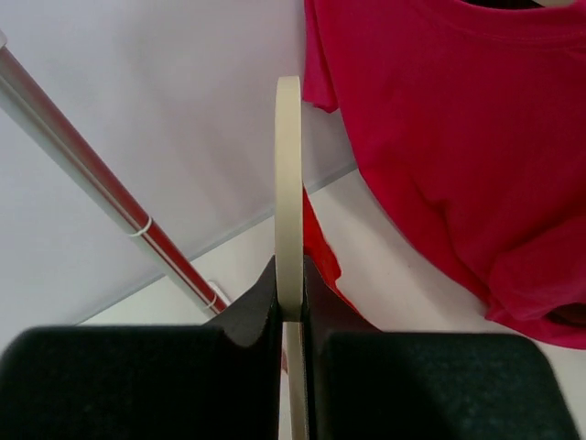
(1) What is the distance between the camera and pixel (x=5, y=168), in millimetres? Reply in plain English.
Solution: It's about 448 millimeters away.
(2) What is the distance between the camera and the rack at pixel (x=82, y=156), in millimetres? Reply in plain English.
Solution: It's about 201 millimeters away.
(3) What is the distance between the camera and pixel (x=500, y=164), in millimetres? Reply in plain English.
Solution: It's about 313 millimeters away.
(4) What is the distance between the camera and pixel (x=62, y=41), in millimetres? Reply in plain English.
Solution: It's about 385 millimeters away.
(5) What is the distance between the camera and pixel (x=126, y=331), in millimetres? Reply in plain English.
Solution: It's about 35 millimeters away.
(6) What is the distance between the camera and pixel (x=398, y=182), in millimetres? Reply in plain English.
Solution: It's about 498 millimeters away.
